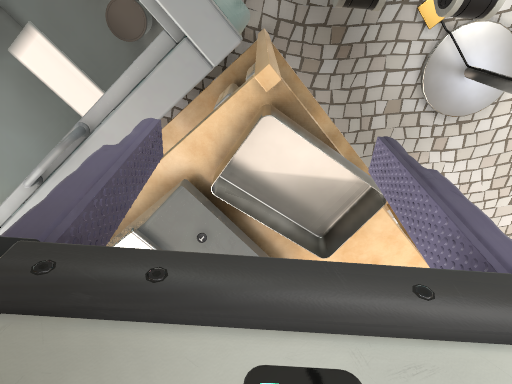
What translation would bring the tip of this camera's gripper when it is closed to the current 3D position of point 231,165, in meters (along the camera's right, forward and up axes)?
(-0.050, 0.381, 0.018)

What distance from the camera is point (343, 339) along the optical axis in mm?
62

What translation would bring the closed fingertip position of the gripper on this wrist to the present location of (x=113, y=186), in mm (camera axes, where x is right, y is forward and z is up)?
(-65, -71, -26)

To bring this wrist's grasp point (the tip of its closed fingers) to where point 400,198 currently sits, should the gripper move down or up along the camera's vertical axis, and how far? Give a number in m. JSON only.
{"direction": "down", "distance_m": 0.031}

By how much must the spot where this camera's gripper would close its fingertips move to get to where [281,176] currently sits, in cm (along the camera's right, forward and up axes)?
(3.8, 39.0, -0.1)

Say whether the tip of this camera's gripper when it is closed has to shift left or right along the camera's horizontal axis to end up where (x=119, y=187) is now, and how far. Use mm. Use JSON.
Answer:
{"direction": "left", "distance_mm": 65}

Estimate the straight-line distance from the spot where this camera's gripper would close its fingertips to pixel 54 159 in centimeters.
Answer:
37.0

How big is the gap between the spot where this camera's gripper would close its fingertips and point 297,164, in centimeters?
38.4

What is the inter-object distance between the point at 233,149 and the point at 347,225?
0.815ft

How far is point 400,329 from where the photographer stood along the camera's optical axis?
0.065 m

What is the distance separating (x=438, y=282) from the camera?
0.077 m

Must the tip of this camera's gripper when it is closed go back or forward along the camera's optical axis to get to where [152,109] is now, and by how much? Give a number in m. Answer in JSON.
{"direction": "forward", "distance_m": 0.234}

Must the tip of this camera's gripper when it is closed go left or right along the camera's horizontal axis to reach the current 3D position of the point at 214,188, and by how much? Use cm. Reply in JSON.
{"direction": "left", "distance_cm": 7.6}

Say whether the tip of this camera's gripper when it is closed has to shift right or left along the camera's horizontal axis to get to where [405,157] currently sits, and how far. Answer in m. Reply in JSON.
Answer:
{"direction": "right", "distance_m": 0.069}

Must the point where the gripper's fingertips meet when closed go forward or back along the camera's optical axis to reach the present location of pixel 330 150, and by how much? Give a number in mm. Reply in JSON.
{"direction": "forward", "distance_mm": 338}

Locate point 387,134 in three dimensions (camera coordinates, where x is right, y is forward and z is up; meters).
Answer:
(0.536, 1.370, 0.235)

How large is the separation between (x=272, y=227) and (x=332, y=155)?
159 mm

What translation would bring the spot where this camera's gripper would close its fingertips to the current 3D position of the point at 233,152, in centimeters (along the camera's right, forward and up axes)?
(-4.3, 31.7, 3.3)

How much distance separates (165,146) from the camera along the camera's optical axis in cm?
119.3

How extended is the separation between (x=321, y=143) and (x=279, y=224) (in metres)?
0.163
